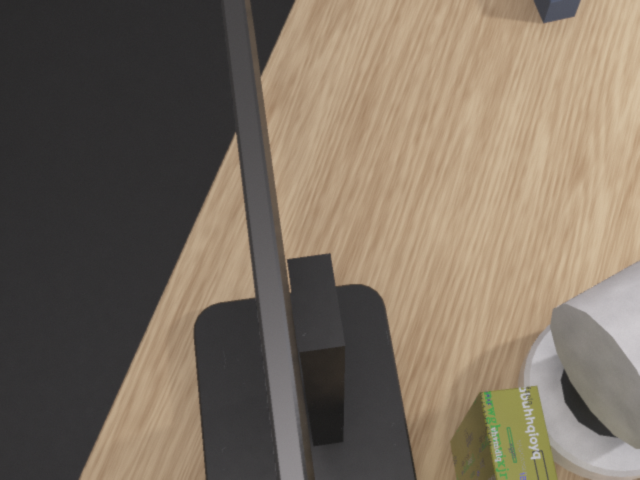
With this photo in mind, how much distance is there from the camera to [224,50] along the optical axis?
66.08 inches

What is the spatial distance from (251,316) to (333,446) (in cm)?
13.4

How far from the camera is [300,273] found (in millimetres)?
486

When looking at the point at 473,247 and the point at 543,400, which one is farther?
the point at 473,247

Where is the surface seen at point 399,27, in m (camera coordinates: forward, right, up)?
(0.896, 0.082, 0.219)

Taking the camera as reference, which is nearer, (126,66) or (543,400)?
(543,400)

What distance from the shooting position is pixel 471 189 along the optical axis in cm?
81.9

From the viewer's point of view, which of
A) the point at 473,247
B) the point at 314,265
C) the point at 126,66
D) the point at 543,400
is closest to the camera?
the point at 314,265

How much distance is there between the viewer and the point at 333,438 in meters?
0.696

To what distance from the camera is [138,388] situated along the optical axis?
0.748 m

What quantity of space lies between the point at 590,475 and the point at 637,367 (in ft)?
0.700

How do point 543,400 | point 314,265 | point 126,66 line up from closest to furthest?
point 314,265 < point 543,400 < point 126,66

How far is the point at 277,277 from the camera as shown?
251mm

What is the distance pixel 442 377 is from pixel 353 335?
0.276ft

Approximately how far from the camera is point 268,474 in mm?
706

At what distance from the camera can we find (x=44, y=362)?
56.41 inches

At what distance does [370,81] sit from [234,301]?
0.879 feet

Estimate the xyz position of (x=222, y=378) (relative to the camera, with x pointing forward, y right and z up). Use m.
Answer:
(0.739, -0.083, -0.118)

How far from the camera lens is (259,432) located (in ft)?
2.363

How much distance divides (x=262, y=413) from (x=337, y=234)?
0.591 ft

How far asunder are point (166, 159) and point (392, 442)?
984 millimetres

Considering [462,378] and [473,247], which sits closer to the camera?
[462,378]

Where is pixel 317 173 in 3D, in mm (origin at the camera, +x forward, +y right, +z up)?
(829, -2, 63)
